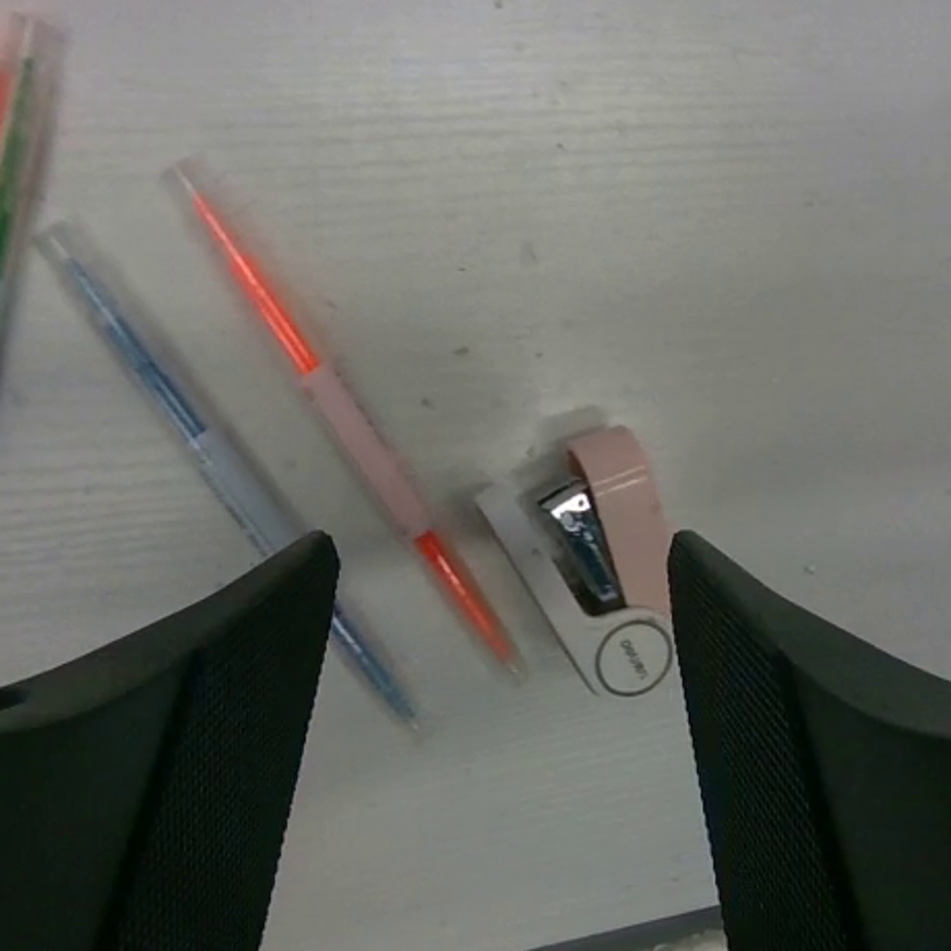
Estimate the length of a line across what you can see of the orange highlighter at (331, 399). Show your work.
Real size ≈ 15.0 cm
Opposite edges: (173, 166), (520, 677)
Size in pixels = √((520 - 173)² + (677 - 166)²) = 618 px
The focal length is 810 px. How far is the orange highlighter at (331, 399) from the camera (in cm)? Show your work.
Distance from the camera = focal length · real size / size in pixels = 810 · 15.0 / 618 = 19.7 cm
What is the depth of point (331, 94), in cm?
17.7
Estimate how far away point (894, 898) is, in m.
0.063
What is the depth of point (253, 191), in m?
0.178
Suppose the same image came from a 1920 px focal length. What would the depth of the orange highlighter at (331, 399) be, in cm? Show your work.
Distance from the camera = focal length · real size / size in pixels = 1920 · 15.0 / 618 = 46.6 cm
